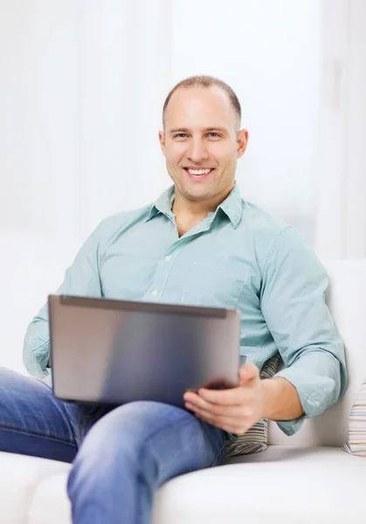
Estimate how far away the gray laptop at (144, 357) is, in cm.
311.5
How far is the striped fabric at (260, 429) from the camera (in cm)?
337.3
